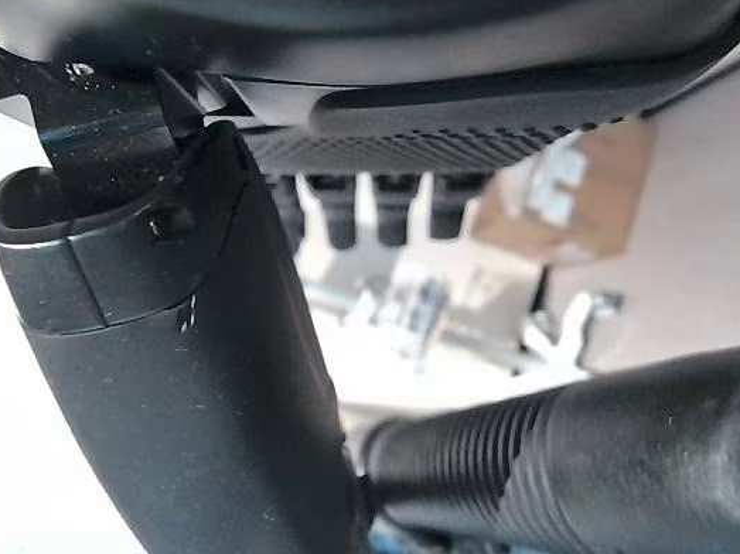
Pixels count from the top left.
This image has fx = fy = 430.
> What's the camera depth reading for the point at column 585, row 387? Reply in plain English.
It's roughly 9.9 cm from the lens.
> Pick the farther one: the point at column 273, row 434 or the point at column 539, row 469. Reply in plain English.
The point at column 539, row 469, by depth.
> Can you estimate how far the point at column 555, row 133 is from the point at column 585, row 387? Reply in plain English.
~5.8 cm
